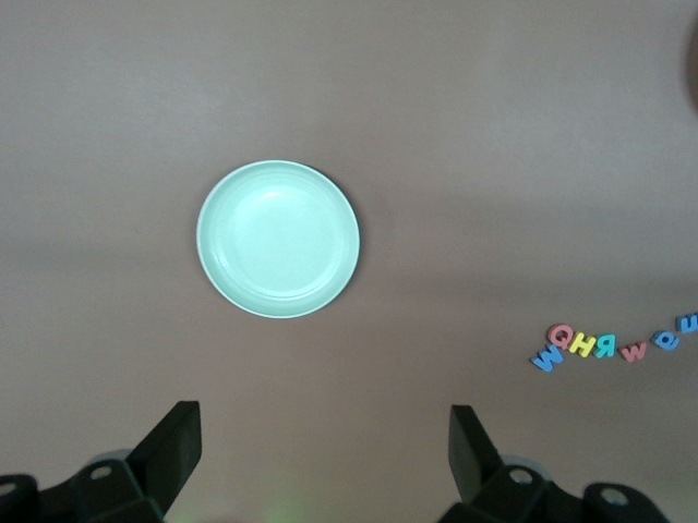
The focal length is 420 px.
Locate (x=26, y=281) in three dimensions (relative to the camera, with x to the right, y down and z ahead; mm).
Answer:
(-428, 20, 550)

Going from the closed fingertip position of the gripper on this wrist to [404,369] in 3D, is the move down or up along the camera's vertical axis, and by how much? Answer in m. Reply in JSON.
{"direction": "down", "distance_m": 0.086}

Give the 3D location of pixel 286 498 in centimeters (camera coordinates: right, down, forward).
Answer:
(-10.3, 36.3, 65.6)

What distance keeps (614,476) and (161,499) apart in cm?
77.3

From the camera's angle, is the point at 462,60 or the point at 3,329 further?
the point at 3,329

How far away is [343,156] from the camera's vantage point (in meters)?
0.526

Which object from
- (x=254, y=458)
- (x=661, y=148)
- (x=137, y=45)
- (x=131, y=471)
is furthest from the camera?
(x=254, y=458)

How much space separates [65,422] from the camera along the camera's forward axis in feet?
1.987

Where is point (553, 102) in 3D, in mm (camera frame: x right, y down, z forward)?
(250, -203, 521)

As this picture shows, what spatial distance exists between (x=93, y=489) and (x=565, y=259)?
1.951ft

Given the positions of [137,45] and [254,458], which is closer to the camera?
[137,45]

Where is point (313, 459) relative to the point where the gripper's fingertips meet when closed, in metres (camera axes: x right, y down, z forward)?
(-0.049, 0.231, 0.475)

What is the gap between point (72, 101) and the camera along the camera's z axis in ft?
1.633

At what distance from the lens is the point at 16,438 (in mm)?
609

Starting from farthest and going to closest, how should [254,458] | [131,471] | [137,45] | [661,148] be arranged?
[254,458]
[661,148]
[137,45]
[131,471]

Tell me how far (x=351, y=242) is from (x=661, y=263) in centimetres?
43.3

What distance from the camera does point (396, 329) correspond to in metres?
0.589

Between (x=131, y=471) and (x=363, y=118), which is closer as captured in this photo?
(x=131, y=471)

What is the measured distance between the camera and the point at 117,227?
1.764 feet

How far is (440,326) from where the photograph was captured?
0.590 meters

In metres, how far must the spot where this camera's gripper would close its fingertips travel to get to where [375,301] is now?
0.415

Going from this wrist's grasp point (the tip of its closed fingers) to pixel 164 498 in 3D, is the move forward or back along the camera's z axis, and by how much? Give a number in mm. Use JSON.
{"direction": "back", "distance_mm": 44}

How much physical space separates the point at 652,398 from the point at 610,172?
0.357m

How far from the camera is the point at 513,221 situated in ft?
1.826

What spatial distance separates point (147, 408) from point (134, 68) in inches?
17.87

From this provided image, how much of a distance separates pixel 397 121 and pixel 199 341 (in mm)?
394

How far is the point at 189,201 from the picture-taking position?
53.3cm
